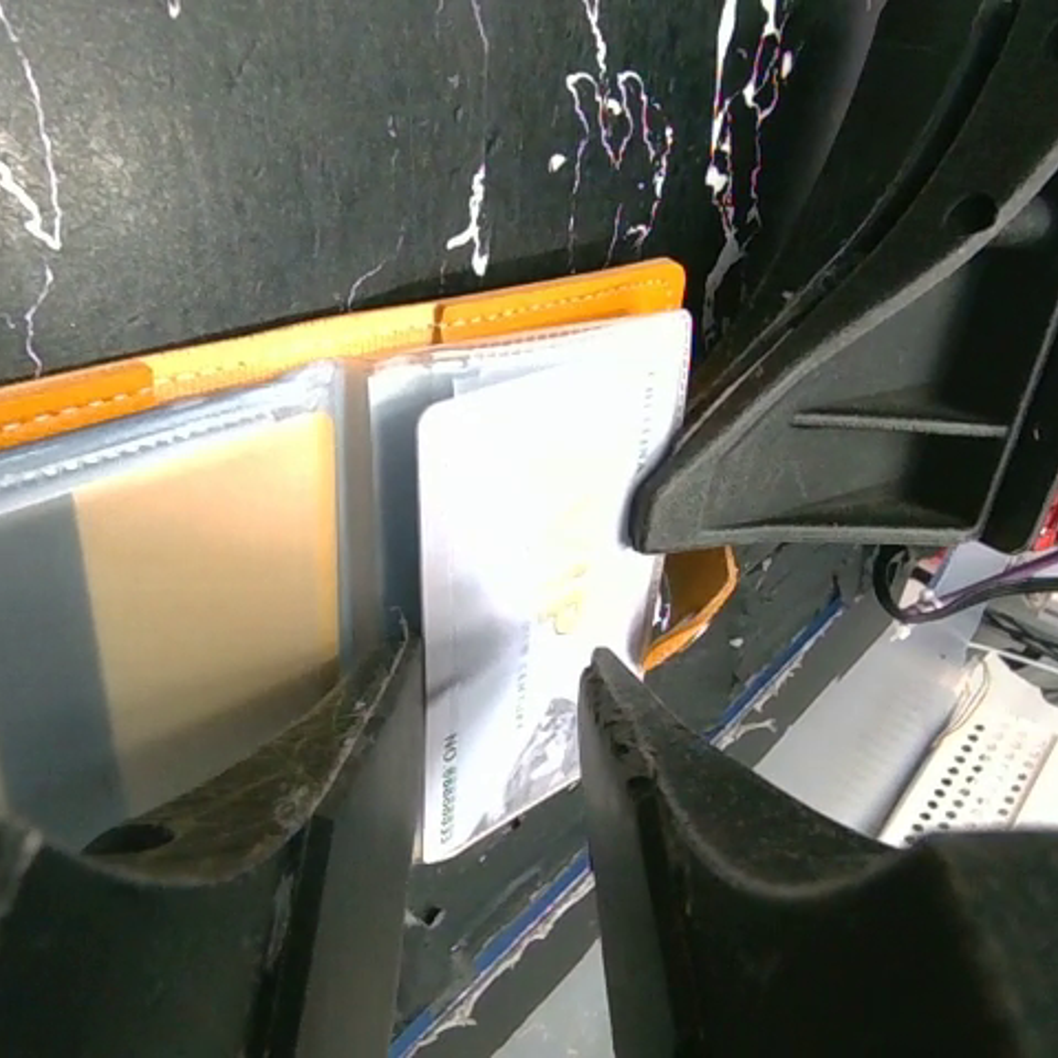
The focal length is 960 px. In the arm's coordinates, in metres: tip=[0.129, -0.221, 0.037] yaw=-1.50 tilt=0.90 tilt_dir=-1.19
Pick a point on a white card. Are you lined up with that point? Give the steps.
White card: at (538, 450)
Going straight down, the gripper lands at: (472, 637)
Offset right in the picture ~ 0.016 m
Offset up in the picture ~ 0.027 m
Picture right, in the arm's axes = (cos(yaw), sin(yaw)) = (cos(-1.50), sin(-1.50)) = (0.071, -0.997)
Picture up, in the arm's axes = (-sin(yaw), cos(yaw)) = (0.997, 0.071)
Move = offset right * picture right + offset up * picture up = 0.016 * (0.071, -0.997) + 0.027 * (0.997, 0.071) = (0.028, -0.014) m
Goal = tip + move = (0.129, -0.221) + (0.028, -0.014) = (0.157, -0.235) m
Distance to move = sqrt(0.028**2 + (-0.014)**2) = 0.031 m
Lined up (within 0.02 m)? 0.031 >= 0.02, so no
